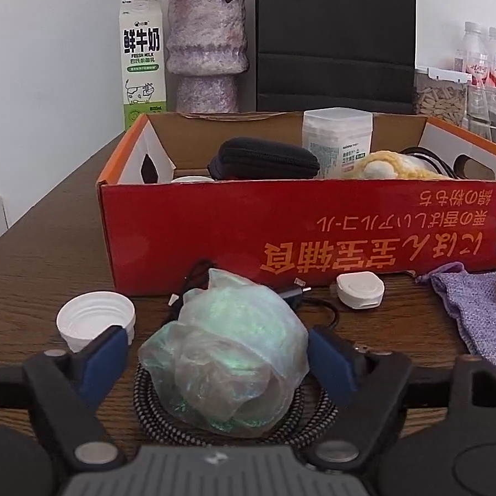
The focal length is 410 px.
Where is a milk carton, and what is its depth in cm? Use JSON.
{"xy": [143, 65], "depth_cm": 63.4}
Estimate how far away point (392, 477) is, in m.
0.050
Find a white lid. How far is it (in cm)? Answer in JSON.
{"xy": [88, 314], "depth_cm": 20.6}
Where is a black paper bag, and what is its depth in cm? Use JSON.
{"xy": [336, 8], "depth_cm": 55.9}
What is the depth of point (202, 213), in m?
0.219
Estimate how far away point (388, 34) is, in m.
0.558
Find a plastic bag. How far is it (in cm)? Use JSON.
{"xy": [225, 368], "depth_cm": 13.0}
